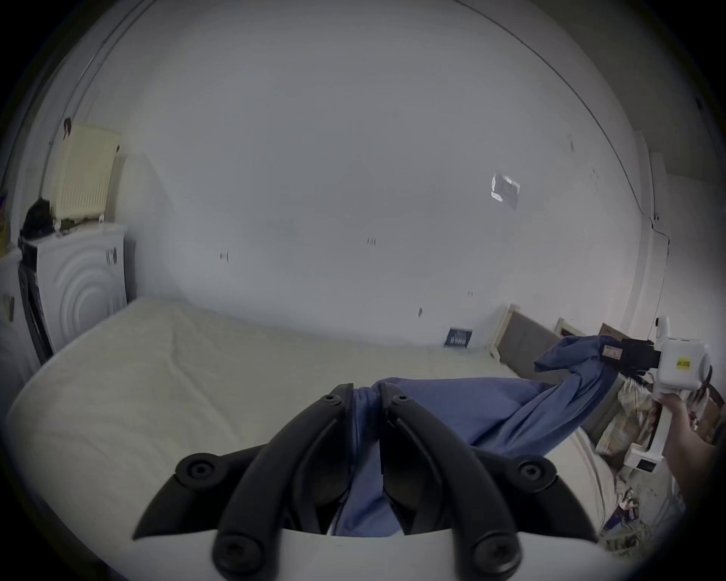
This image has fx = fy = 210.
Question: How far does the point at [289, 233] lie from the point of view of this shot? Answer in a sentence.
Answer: Measured from the camera, the point at [289, 233] is 86.3 cm away.

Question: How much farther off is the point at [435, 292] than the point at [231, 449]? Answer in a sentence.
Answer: Taking the point at [231, 449] as the reference, the point at [435, 292] is farther away by 73.8 cm.

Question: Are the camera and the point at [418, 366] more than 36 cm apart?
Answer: Yes

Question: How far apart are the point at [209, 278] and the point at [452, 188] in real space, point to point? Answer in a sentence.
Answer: The actual distance between the point at [209, 278] and the point at [452, 188] is close to 123.5 cm.

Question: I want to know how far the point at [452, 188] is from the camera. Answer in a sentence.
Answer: In camera coordinates, the point at [452, 188] has a depth of 90.9 cm.

